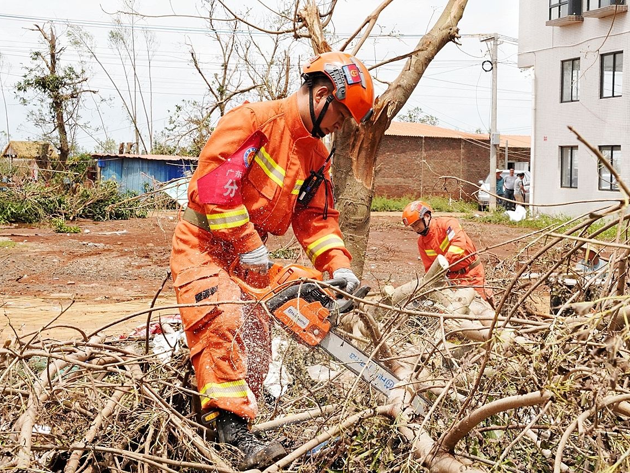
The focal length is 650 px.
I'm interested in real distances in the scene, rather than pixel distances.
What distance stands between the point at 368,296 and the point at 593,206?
10683 millimetres

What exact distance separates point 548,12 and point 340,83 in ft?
66.9

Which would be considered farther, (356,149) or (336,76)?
(356,149)

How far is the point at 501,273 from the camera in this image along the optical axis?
4.12m

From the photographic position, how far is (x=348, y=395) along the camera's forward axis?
2.66m

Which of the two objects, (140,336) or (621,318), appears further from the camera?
(140,336)

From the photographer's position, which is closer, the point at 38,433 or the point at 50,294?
the point at 38,433

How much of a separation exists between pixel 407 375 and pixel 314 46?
3369 mm

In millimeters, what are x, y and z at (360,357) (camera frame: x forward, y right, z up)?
(2887, 201, -537)

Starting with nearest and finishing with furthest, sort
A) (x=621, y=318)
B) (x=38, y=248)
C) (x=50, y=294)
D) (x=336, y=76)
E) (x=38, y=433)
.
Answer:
(x=621, y=318), (x=38, y=433), (x=336, y=76), (x=50, y=294), (x=38, y=248)

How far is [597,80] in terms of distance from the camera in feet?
63.4

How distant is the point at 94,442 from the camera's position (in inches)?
117

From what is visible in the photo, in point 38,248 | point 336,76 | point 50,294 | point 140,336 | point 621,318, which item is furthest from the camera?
point 38,248

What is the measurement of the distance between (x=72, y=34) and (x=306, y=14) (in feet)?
73.0

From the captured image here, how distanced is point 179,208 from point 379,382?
1.75 metres

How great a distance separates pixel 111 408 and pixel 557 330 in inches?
80.5

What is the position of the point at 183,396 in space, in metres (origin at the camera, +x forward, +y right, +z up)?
(3.49, -0.70, -0.86)

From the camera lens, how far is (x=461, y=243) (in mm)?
6019

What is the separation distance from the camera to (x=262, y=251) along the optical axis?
317 centimetres

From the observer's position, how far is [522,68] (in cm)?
2190

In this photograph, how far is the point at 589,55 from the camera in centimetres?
1811

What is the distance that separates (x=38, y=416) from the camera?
2833 millimetres

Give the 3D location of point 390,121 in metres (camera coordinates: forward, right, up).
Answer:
(5.19, 0.60, 0.92)
